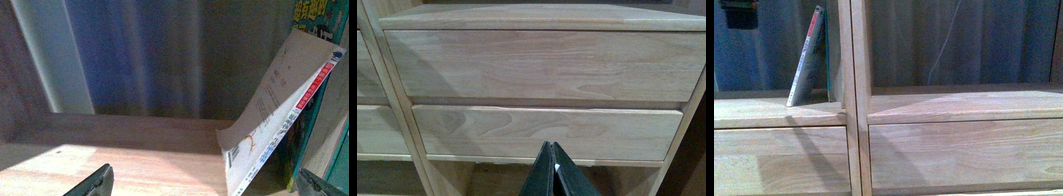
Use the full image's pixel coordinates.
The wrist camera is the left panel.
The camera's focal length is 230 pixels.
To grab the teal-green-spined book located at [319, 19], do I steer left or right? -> Right.
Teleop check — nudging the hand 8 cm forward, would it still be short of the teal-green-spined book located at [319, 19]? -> Yes.
